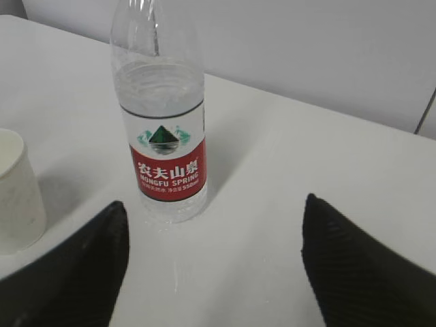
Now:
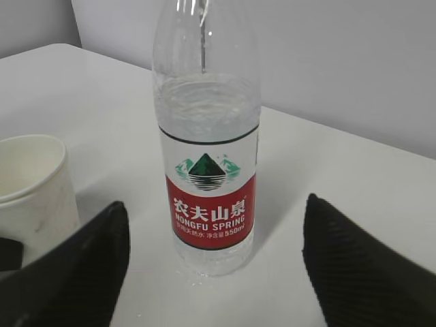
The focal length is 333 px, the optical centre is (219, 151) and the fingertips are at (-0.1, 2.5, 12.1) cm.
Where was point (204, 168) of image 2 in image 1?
[161, 137]
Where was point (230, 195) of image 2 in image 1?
[184, 157]
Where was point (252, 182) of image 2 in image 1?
[202, 145]
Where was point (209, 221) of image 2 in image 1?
[169, 178]
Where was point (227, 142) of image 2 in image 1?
[179, 116]
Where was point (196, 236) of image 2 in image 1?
[159, 191]
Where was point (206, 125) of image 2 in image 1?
[160, 103]
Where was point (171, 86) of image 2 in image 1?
[129, 71]
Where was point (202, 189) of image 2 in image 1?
[161, 154]
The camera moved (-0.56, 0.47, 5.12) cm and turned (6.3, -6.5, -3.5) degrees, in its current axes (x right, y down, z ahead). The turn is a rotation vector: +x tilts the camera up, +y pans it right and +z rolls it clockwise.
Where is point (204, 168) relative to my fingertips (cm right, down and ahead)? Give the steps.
Match in image 1: (161, 137)
Lens distortion: small
With the camera's turn undone = (161, 137) rotated by (-6.3, 6.5, 3.5) degrees = (199, 171)
Parallax in x = 199 - 204 = -5 px, too small to triangulate
Depth by eye ~ 19.3 cm
Right of the camera = (x - centre x) * depth / focal length = (204 - 219) * 19.3 / 333 = -0.9 cm
Down from the camera = (y - centre y) * depth / focal length = (168 - 151) * 19.3 / 333 = 1.0 cm
Offset = (right, down, depth) - fingertips = (-0.9, 1.0, 19.3) - (-0.1, 2.5, 12.1) = (-0.8, -1.5, 7.2) cm
If I closed now, would that point be between the fingertips? no
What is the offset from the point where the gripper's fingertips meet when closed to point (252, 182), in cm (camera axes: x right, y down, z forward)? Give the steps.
Match in image 1: (202, 145)
Lens distortion: small
With the camera's turn undone = (202, 145) rotated by (-6.3, 6.5, 3.5) degrees = (239, 182)
Parallax in x = 239 - 252 = -13 px
Pixels from centre = 239 - 219 = 20 px
Depth = (focal length * move right - pixels from centre * move ahead) / parallax = (333 * (-0.56) - 20 * 5.12) / (-13) = (-186.48 - 102.4) / (-13) = -288.88 / (-13) = 22.2 cm
Right of the camera = (x - centre x) * depth / focal length = (252 - 219) * 22.2 / 333 = 2.2 cm
Down from the camera = (y - centre y) * depth / focal length = (182 - 151) * 22.2 / 333 = 2.1 cm
Offset = (right, down, depth) - fingertips = (2.2, 2.1, 22.2) - (-0.1, 2.5, 12.1) = (2.3, -0.4, 10.1) cm
If I closed now, would that point be between the fingertips? no
